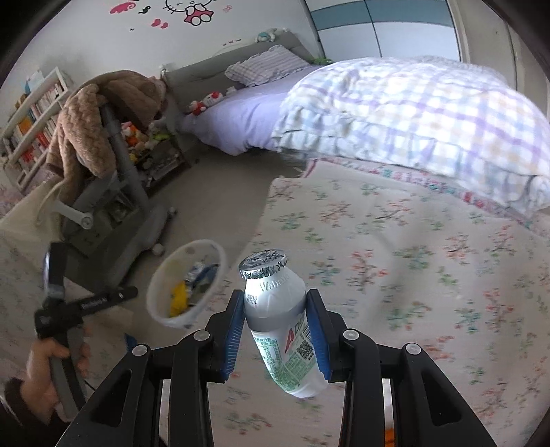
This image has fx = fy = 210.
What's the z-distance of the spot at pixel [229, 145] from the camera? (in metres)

1.038 metres from the camera.

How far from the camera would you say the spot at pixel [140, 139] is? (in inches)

48.0 inches from the camera.

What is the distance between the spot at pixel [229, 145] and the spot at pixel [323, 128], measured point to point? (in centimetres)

Roughly 77.0 centimetres.

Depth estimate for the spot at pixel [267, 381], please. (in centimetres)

19.7 centimetres from the camera.

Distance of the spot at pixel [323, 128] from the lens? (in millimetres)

Close to 411 millimetres.

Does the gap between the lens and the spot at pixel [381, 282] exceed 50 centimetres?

No.

